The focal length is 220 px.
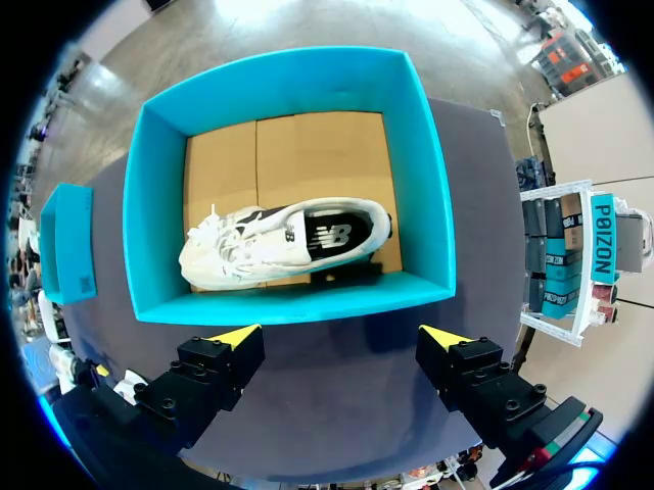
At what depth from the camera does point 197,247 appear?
0.23 meters

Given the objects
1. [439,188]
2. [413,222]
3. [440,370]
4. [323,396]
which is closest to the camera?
[440,370]

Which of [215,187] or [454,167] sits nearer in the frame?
[215,187]

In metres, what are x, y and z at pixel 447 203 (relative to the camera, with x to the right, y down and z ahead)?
(0.102, -0.046, 0.187)

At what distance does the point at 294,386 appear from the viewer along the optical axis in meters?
0.33

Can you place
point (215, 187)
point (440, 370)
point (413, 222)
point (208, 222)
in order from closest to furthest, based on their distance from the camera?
1. point (440, 370)
2. point (208, 222)
3. point (413, 222)
4. point (215, 187)

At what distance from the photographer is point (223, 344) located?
0.07 meters

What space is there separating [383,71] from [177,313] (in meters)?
0.39

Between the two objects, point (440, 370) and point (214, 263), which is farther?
point (214, 263)

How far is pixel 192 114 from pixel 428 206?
14.49 inches

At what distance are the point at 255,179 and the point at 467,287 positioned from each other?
1.329 feet

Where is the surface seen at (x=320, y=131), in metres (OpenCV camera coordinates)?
(-0.034, -0.191, 0.304)

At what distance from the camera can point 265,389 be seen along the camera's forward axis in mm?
323

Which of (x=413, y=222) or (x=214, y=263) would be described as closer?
(x=214, y=263)

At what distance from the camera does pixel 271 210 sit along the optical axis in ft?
0.75

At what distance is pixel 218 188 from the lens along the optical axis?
29.6 cm

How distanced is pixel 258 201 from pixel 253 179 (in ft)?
0.12

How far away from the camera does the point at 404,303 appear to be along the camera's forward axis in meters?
0.19

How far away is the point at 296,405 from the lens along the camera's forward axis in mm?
329

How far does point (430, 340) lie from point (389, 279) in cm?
19.3

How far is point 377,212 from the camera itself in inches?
7.74

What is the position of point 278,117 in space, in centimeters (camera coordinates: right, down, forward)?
(-10.4, -22.1, 29.7)

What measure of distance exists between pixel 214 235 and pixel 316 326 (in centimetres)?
20.4
